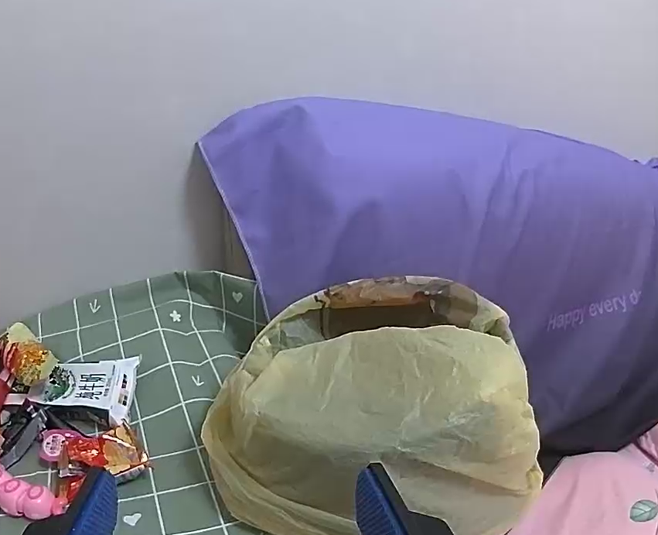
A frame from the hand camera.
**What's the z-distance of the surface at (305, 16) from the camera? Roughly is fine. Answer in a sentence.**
The image puts the surface at (305, 16) at a depth of 554 mm.

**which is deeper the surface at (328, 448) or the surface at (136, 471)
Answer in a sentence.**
Depth comparison of the surface at (328, 448) and the surface at (136, 471): the farther is the surface at (136, 471).

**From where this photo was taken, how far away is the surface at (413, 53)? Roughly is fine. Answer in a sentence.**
Seen from the camera, the surface at (413, 53) lies at a depth of 633 mm.

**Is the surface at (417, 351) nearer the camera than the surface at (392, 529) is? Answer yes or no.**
no

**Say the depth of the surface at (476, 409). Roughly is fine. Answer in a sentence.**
The camera sees the surface at (476, 409) at a depth of 274 mm.

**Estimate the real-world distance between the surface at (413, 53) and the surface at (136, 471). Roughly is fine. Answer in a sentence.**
A string stretched from the surface at (413, 53) to the surface at (136, 471) would measure 625 mm.

